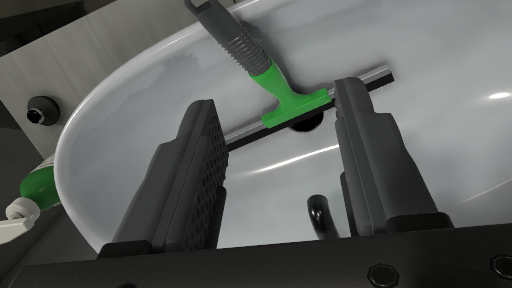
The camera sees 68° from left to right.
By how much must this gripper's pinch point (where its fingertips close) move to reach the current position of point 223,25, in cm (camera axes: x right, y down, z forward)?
(-3.2, -7.6, 12.2)

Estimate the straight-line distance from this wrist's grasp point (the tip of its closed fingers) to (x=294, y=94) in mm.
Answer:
266

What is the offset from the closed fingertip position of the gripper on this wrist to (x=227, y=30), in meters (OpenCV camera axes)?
(-0.030, -0.074, 0.128)

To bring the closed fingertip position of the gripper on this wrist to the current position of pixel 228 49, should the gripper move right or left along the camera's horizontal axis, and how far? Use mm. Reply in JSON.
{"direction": "left", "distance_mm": 31}

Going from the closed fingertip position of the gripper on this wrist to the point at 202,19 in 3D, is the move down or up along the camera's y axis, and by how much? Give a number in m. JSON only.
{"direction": "up", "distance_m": 0.078}

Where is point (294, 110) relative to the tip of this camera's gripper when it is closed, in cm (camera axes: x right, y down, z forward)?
(3.5, -2.8, 27.7)

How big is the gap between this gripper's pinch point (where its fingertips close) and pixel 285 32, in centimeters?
23.8

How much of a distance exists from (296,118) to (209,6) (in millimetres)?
214

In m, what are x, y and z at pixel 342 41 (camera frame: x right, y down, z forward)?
(0.091, -0.108, 0.399)

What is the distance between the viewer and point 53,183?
0.45 meters

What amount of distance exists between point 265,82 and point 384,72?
0.14m

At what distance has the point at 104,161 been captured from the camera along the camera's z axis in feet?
1.40

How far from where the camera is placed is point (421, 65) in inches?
15.92

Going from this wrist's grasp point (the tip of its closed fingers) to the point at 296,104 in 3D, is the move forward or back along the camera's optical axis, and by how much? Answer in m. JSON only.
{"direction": "forward", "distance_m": 0.268}

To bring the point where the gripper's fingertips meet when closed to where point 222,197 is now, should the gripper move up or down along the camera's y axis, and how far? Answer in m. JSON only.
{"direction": "down", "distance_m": 0.029}

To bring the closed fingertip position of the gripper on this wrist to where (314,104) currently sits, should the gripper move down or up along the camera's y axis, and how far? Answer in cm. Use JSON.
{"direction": "up", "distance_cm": 3.5}

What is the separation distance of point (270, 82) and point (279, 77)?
0.033ft

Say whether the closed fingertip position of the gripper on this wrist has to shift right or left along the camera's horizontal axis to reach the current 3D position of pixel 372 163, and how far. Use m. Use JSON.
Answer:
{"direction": "right", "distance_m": 0.021}

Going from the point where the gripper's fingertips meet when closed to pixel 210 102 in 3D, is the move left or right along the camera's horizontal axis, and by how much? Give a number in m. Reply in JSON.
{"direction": "left", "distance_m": 0.026}

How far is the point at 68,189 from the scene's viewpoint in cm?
39.7
